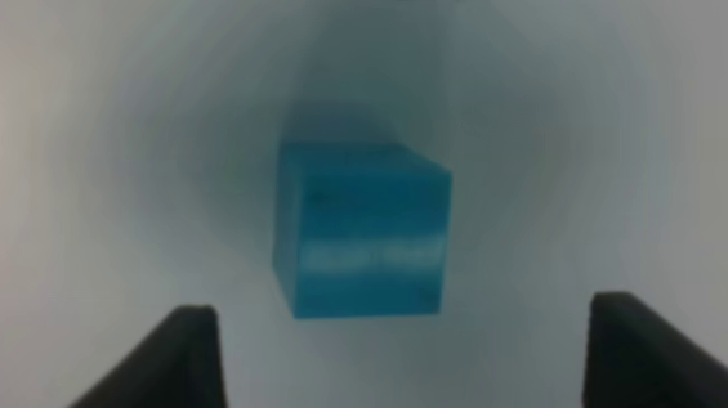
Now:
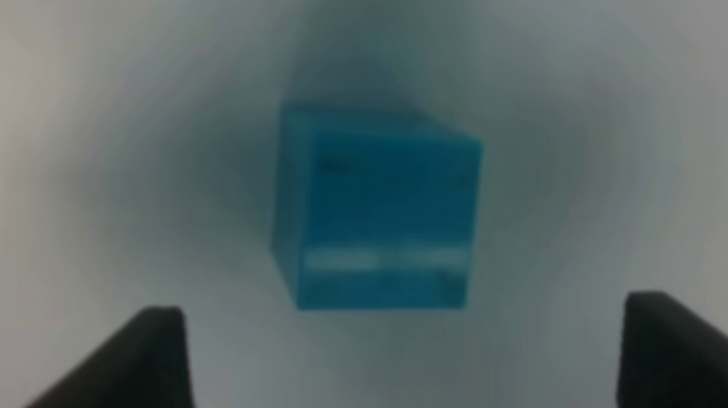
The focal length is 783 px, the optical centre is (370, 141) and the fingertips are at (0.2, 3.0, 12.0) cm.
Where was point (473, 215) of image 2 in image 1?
[444, 233]
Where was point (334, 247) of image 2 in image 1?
[324, 266]
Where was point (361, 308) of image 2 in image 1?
[347, 318]
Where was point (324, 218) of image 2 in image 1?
[315, 241]
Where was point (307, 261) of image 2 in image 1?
[301, 279]
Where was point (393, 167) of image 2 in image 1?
[374, 197]
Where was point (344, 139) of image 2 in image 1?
[331, 176]
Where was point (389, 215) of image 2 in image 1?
[371, 236]
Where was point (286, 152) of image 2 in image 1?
[283, 185]
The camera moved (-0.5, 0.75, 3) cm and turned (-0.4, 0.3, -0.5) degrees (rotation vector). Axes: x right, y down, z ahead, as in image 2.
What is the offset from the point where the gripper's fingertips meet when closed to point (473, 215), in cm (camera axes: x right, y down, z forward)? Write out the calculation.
Match in image 1: (444, 233)
Lens distortion: small
Without the rotation = (444, 233) rotated by (0.4, -0.3, 0.5) degrees = (439, 228)
Shift in x = 439 - 473 = -34 px
Pixels from centre = 439 - 370 = 69 px
Depth = (focal length × move right - pixels from centre × move ahead) / shift = (783 × (-0.5) - 69 × 3) / (-34) = (-391.5 - 207) / (-34) = -598.5 / (-34) = 17.6 cm
Right of the camera = (x - centre x) × depth / focal length = (473 - 370) × 17.6 / 783 = 2.3 cm
Down from the camera = (y - centre y) × depth / focal length = (215 - 141) × 17.6 / 783 = 1.7 cm
Offset = (right, down, depth) - fingertips = (2.3, 1.7, 17.6) - (0.2, 3.0, 12.0) = (2.1, -1.3, 5.6) cm
Between the fingers? no
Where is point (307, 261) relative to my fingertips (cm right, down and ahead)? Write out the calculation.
Match in image 1: (301, 279)
Lens distortion: small
Without the rotation = (301, 279) rotated by (0.4, -0.3, 0.5) degrees = (296, 273)
Shift in y = 273 - 261 = 12 px
Pixels from centre = 273 - 141 = 132 px
Depth = (focal length × move down - pixels from centre × move ahead) / shift = (783 × 0.75 - 132 × 3) / 12 = (587.25 - 396) / 12 = 191.25 / 12 = 15.9 cm
Right of the camera = (x - centre x) × depth / focal length = (307 - 370) × 15.9 / 783 = -1.3 cm
Down from the camera = (y - centre y) × depth / focal length = (261 - 141) × 15.9 / 783 = 2.4 cm
Offset = (right, down, depth) - fingertips = (-1.3, 2.4, 15.9) - (0.2, 3.0, 12.0) = (-1.5, -0.6, 3.9) cm
Between the fingers? no
